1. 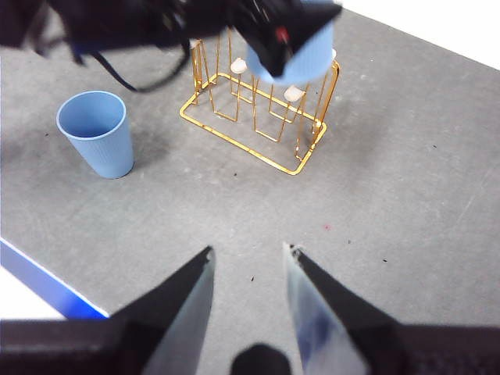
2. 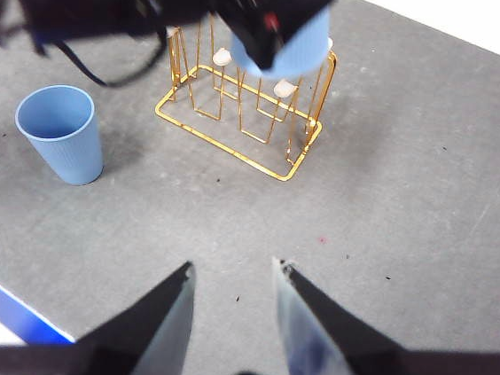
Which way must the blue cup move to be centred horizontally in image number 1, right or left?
right
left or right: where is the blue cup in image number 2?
left
